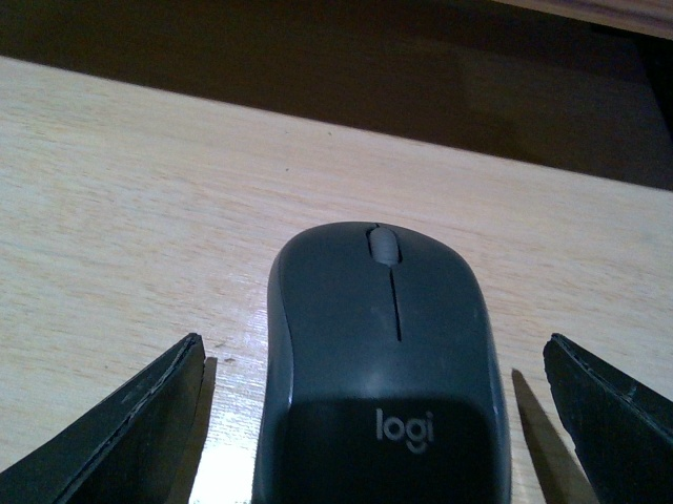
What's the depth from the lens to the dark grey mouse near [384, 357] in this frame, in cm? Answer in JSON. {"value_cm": 8.7}
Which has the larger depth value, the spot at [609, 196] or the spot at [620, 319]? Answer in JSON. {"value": "spot at [609, 196]"}
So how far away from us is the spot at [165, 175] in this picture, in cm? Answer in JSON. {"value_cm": 14.7}
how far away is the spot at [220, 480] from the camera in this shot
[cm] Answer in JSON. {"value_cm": 9.9}
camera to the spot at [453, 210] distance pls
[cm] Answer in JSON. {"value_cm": 15.3}
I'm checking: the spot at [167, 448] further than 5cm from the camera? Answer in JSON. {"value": true}
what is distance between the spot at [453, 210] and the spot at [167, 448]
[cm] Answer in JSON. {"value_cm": 11.8}
